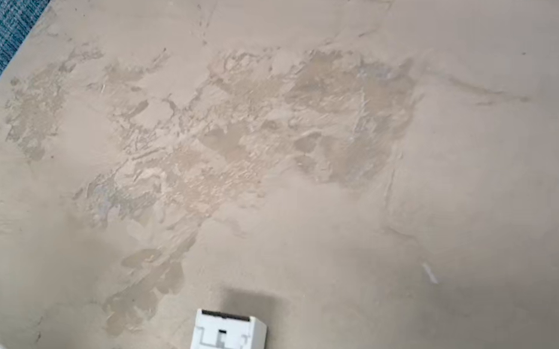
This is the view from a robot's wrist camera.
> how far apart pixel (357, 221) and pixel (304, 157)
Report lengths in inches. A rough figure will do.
2 in
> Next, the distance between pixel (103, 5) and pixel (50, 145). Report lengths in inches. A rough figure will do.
6 in
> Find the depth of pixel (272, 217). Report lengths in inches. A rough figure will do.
9 in
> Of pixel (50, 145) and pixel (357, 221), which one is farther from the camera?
pixel (50, 145)
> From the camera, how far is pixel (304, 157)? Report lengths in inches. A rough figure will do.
9 in
